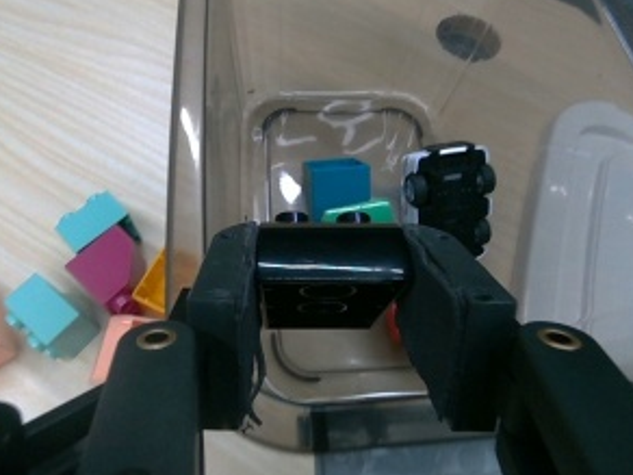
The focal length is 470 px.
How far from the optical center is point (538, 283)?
269mm

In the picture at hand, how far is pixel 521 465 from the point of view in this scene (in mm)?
69

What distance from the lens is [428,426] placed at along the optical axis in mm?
114

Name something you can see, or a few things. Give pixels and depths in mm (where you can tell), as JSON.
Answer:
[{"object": "clear smoky bin", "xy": [352, 59]}, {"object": "blue brick", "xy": [341, 183], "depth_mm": 250}, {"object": "black brick", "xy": [330, 293], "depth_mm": 96}, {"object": "green brick", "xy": [382, 213]}]

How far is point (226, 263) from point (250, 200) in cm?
19.6

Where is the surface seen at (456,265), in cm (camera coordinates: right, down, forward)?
(2.4, 0.5, 8.3)

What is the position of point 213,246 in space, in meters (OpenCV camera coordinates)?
(-0.020, 0.002, 0.090)

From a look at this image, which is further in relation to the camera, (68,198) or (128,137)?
(128,137)

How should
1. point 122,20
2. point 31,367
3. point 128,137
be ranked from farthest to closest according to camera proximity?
point 122,20 → point 128,137 → point 31,367

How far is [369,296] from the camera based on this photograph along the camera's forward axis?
96mm

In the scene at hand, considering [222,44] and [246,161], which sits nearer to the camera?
[222,44]

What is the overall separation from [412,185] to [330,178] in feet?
0.140

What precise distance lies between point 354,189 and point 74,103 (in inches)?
7.54

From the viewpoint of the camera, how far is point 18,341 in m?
0.228

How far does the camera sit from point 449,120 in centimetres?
31.5

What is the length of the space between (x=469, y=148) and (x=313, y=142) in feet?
0.331

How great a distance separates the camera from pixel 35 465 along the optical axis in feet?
0.193

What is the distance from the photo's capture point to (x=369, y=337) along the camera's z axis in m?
0.248
